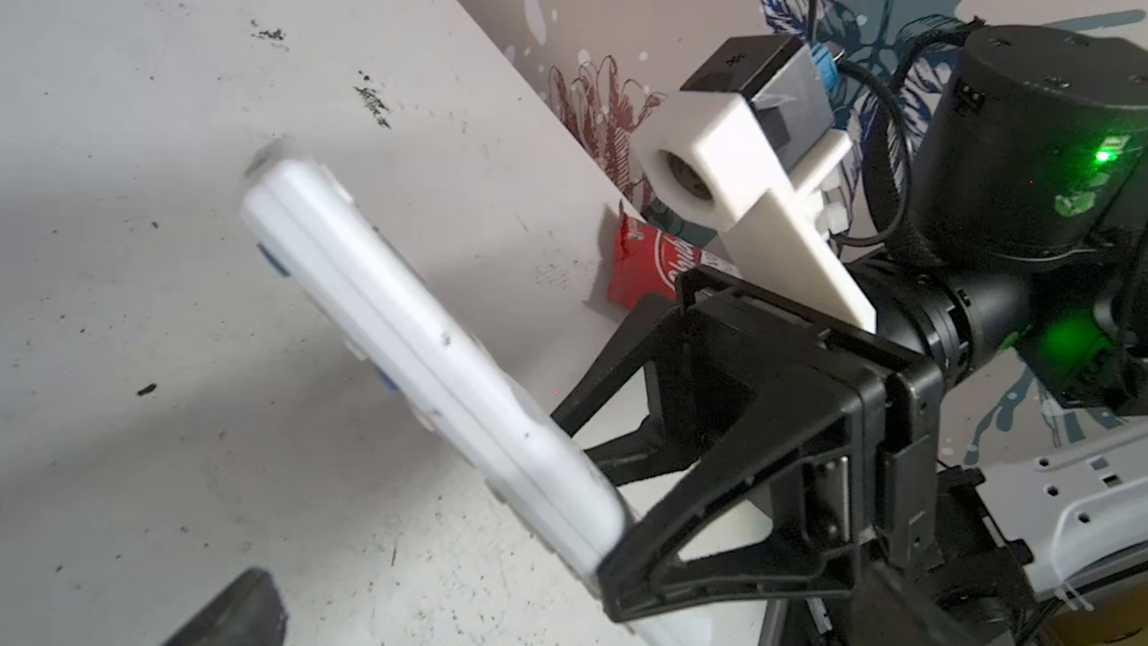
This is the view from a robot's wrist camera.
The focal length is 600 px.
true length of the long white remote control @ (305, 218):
0.118 metres
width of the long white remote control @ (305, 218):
0.017 metres
